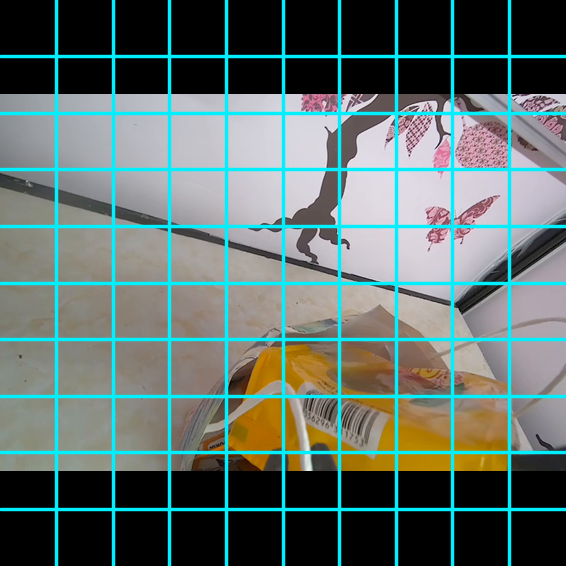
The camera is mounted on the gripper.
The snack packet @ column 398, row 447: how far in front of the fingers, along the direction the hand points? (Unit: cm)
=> 1.9
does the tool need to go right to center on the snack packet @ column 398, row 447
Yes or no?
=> yes
